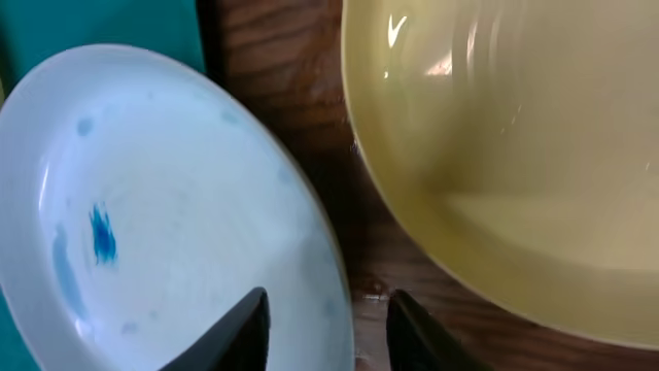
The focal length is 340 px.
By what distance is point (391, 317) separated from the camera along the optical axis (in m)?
0.091

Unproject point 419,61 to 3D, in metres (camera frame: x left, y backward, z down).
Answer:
(-0.034, -0.120, -0.044)

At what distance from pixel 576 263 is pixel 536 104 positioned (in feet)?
0.193

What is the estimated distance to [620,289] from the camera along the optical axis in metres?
0.113

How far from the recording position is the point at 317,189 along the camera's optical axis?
140mm

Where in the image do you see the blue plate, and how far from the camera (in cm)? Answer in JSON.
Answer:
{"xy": [164, 206], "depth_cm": 14.7}

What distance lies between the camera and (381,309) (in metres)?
0.144

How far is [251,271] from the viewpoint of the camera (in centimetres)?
13.8

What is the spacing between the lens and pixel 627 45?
4.10 inches

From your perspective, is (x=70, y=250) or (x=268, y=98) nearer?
(x=268, y=98)

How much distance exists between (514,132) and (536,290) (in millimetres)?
57

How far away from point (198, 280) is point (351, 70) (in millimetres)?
112

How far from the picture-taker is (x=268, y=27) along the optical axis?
0.435 ft

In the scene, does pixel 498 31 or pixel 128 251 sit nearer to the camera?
pixel 498 31

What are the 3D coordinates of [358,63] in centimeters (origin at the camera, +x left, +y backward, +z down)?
(-1.2, -12.1, -4.4)

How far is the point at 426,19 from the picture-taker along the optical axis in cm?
11.7

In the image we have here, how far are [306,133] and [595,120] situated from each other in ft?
0.333

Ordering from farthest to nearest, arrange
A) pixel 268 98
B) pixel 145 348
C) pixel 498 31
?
pixel 145 348 → pixel 268 98 → pixel 498 31
